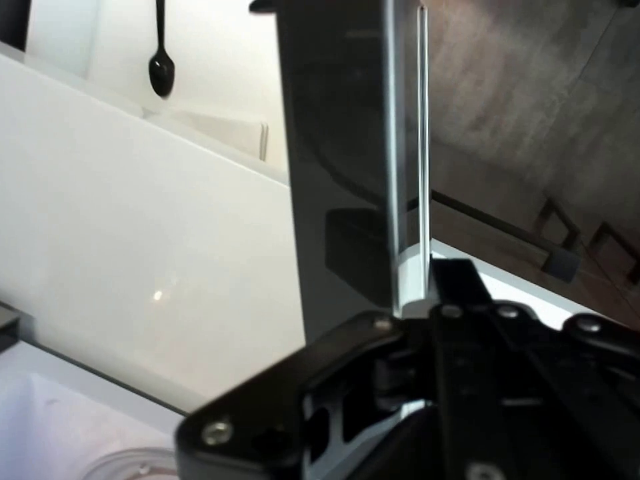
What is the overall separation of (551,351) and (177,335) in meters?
0.507

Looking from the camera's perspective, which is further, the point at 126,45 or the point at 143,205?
the point at 126,45

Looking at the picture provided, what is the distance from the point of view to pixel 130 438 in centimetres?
55.0

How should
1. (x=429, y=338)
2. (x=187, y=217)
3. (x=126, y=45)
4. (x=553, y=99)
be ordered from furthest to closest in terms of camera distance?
(x=553, y=99) > (x=126, y=45) > (x=187, y=217) > (x=429, y=338)

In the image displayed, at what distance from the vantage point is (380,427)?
0.388ft

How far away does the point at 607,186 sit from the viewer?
1170 millimetres

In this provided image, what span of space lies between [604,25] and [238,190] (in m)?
1.028

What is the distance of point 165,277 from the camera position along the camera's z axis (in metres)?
0.535

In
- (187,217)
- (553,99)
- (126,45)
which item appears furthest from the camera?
(553,99)

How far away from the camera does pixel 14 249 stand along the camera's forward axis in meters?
0.573

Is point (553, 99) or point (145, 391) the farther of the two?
point (553, 99)

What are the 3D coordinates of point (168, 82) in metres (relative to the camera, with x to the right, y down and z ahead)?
(-0.182, -0.191, 0.610)

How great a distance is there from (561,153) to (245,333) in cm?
99.1

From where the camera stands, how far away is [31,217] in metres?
0.553

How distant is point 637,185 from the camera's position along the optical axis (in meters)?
1.151

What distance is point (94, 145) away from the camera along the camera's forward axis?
0.507m

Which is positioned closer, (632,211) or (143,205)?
(143,205)

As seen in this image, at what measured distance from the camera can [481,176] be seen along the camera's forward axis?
4.074ft

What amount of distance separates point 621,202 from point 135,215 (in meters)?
1.150

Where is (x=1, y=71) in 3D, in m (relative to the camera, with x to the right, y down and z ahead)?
(-0.308, -0.165, 0.506)

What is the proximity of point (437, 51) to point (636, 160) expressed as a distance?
55.3cm

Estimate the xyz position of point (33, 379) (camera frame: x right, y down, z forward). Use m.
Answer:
(-0.306, 0.150, 0.553)

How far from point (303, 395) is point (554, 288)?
514mm
